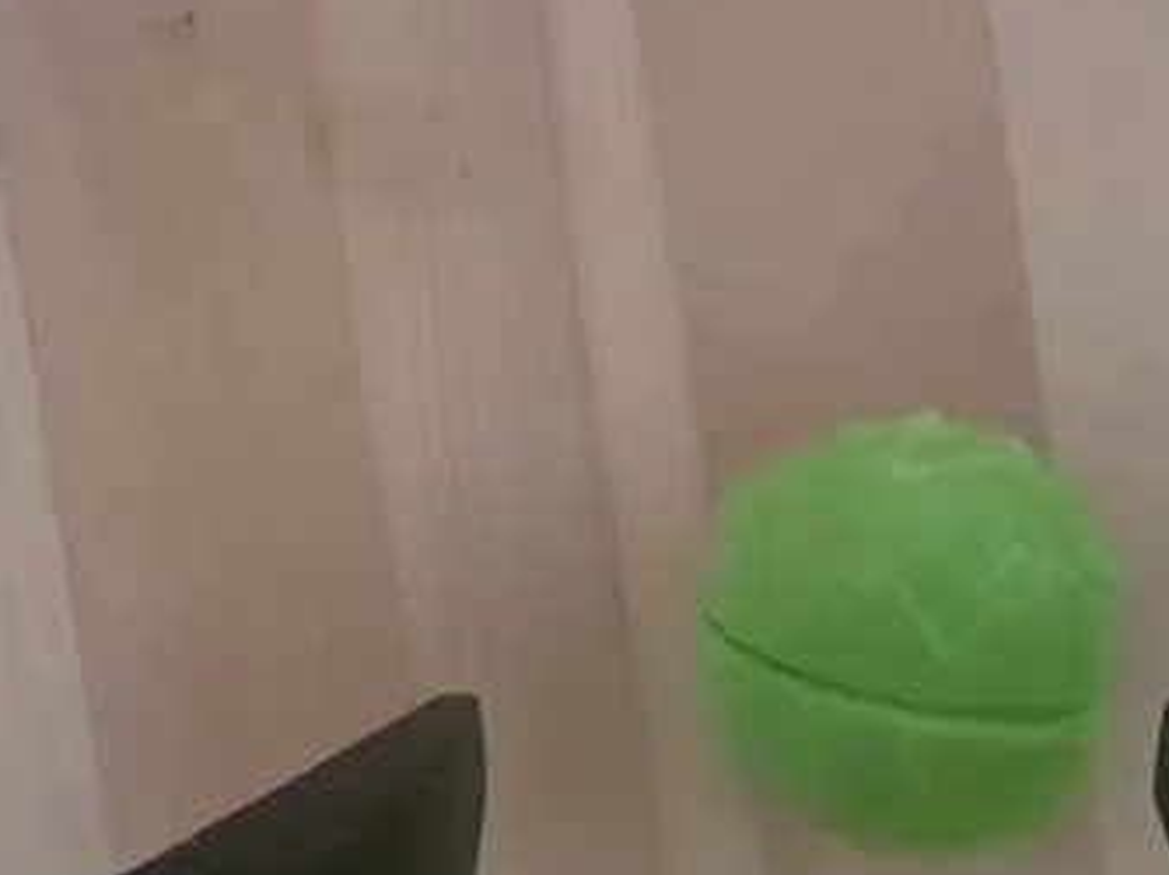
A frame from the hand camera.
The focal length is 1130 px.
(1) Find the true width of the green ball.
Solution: Around 4.6 centimeters across.
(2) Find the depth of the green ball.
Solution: 11.9 centimeters from the camera.
